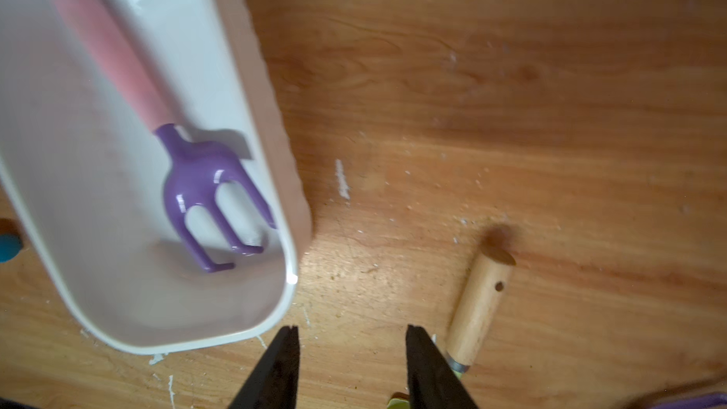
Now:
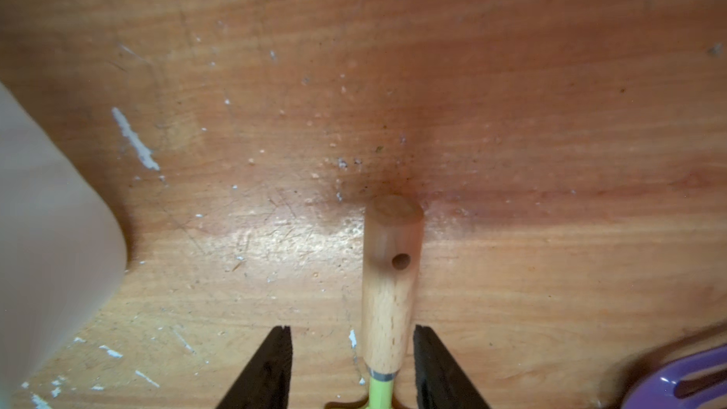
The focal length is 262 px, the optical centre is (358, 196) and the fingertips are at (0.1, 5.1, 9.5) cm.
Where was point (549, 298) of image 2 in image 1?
[577, 339]
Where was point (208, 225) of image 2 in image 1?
[363, 239]
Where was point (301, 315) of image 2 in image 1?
[401, 315]
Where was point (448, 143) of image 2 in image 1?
[530, 224]
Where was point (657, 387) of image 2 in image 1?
out of view
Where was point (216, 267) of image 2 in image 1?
[356, 267]
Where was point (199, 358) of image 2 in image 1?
[311, 334]
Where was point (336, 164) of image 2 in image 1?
[460, 221]
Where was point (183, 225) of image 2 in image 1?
[347, 235]
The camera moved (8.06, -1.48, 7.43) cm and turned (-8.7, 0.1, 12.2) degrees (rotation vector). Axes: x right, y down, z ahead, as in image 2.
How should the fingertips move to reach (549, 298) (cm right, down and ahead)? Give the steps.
In image 1: (577, 339)
Lens distortion: small, but non-square pixels can throw off triangulation
Estimated depth ≈ 12.8 cm
Right of the camera ≈ 9.3 cm
Down from the camera ≈ 4.7 cm
From the fingertips = (right, down, depth) − fingertips = (9.3, 4.7, 12.8) − (0.1, 5.1, 9.5) = (9.2, -0.4, 3.3) cm
If I closed now, would that point be between the fingertips? no
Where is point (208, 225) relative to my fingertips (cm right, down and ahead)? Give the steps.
In image 1: (363, 239)
Lens distortion: small
With the camera's turn undone = (363, 239) rotated by (8.7, -0.1, -12.2) degrees = (367, 197)
Disparity in x = 367 − 208 = 159 px
Pixels from centre = 367 − 358 = 9 px
Depth = (focal length × move right − pixels from centre × move ahead) ÷ disparity = (262 × 8.06 − 9 × 7.43) ÷ 159 = (2111.72 − 66.87) ÷ 159 = 2044.85 ÷ 159 = 12.9 cm
Right of the camera = (x − centre x) × depth ÷ focal length = (208 − 358) × 12.9 ÷ 262 = -7.4 cm
Down from the camera = (y − centre y) × depth ÷ focal length = (225 − 196) × 12.9 ÷ 262 = 1.4 cm
From the fingertips = (right, down, depth) − fingertips = (-7.4, 1.4, 12.9) − (0.1, 5.1, 9.5) = (-7.5, -3.7, 3.4) cm
If I closed now, would that point be between the fingertips? no
